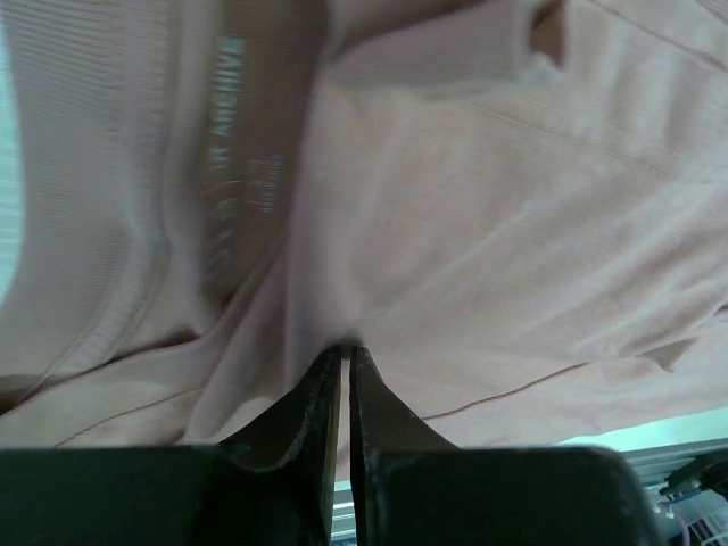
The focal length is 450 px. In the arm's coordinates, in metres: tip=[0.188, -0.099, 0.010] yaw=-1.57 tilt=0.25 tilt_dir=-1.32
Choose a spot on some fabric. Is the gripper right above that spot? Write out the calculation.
Fabric: pixel (489, 216)
Going straight down, the gripper lands at: (346, 349)
Gap right in the picture ≈ 0.042 m
Gap up in the picture ≈ 0.046 m
Picture right, in the arm's axes = (cos(yaw), sin(yaw)) = (cos(-1.57), sin(-1.57)) = (0.001, -1.000)
Picture up, in the arm's axes = (-sin(yaw), cos(yaw)) = (1.000, 0.001)
Move = gap right × picture right + gap up × picture up = 0.042 × (0.001, -1.000) + 0.046 × (1.000, 0.001) = (0.046, -0.042) m
New position = tip + move = (0.188, -0.099) + (0.046, -0.042) = (0.234, -0.141) m
Length of the move = √(0.046² + (-0.042)²) = 0.062 m
Lined up (within 0.02 m)? 0.062 ≥ 0.02, so no
